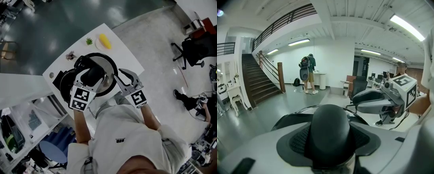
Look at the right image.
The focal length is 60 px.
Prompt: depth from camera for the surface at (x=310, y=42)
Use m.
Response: Roughly 2.756 metres.

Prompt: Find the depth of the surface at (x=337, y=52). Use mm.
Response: Roughly 2617 millimetres.

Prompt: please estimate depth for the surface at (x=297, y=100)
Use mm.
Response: Roughly 1765 millimetres.

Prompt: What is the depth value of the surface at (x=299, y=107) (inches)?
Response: Roughly 58.2 inches.

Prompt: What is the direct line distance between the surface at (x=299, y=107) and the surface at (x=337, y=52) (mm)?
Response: Roughly 2755 millimetres.

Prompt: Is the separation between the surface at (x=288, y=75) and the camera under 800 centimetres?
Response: Yes.

